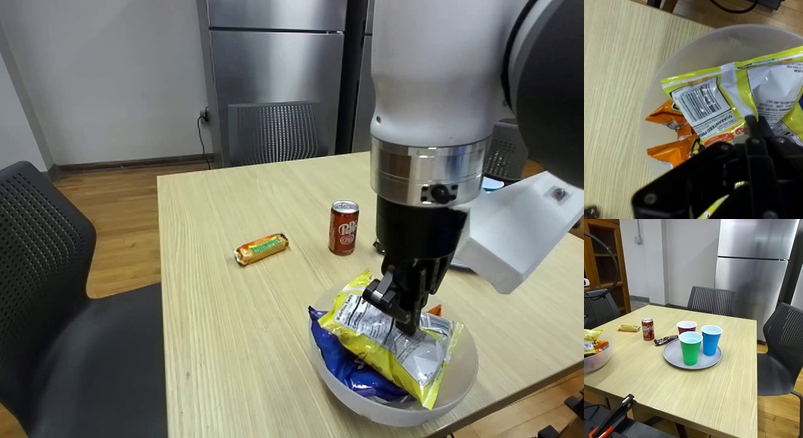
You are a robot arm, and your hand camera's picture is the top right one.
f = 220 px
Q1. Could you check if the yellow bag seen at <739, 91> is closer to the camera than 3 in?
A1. no

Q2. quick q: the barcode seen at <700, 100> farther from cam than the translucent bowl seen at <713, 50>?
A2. no

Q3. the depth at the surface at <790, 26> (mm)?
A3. Around 928 mm.

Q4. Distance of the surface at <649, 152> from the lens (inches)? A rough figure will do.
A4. Maybe 8 in.

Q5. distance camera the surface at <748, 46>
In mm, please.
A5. It's about 239 mm away.

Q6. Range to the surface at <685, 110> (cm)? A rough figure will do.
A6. Roughly 17 cm.

